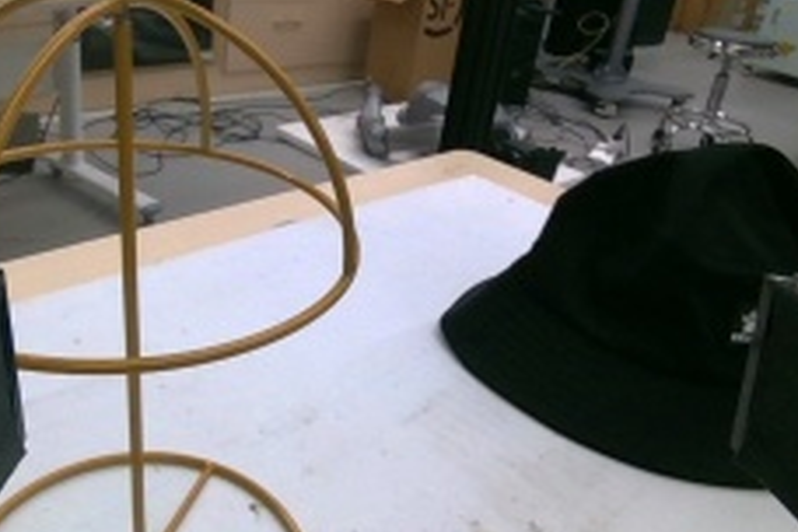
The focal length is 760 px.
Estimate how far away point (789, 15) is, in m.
4.121
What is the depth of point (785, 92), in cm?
429.9
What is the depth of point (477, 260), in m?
0.659
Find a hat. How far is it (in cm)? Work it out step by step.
Position in the image: (603, 334)
Edge pixels: (578, 438), (735, 145)
Apparent size = √((735 - 578)² + (438 - 145)²) = 332 px
True size ≈ 20.6 cm
Depth = focal length · true size / apparent size = 760 · 20.6 / 332 = 47.2 cm
